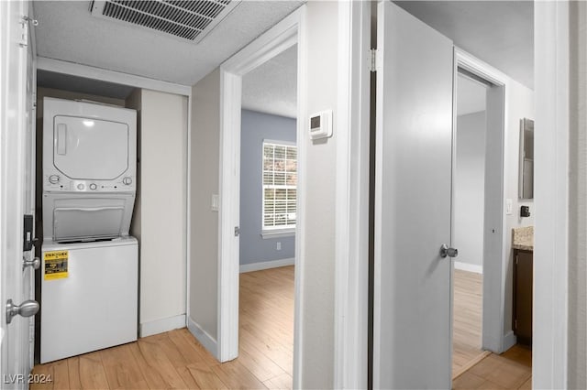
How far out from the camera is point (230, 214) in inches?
91.9

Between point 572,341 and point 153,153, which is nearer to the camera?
point 572,341

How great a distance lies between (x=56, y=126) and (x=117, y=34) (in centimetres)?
95

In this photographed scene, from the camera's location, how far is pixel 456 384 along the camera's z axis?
2051 millimetres

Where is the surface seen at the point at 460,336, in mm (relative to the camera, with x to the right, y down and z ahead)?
(1500, 1270, 2744)

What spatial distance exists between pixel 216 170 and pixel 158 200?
78cm

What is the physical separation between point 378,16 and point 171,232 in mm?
2405

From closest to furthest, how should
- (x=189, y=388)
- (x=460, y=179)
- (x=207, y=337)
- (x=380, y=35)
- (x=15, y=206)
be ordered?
(x=15, y=206)
(x=380, y=35)
(x=189, y=388)
(x=207, y=337)
(x=460, y=179)

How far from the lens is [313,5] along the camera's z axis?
1474 mm

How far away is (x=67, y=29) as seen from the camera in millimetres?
1821

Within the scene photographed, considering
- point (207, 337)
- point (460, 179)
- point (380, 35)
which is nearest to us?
point (380, 35)

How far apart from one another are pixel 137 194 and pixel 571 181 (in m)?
2.91

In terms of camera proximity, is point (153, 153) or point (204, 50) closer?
point (204, 50)

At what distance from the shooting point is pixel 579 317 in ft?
2.14

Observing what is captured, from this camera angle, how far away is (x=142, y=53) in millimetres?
2154

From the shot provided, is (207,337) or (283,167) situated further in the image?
(283,167)

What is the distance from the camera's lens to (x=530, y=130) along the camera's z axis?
9.02ft

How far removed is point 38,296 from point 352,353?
2.45m

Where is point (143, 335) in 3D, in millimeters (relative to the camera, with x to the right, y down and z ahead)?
(-1309, 1229, 2674)

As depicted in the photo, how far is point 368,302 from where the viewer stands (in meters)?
1.35

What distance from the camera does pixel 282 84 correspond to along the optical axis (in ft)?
10.9

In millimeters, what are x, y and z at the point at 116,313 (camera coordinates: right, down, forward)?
(-1443, 966, 2490)

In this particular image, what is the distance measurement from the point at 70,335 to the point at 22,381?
962mm
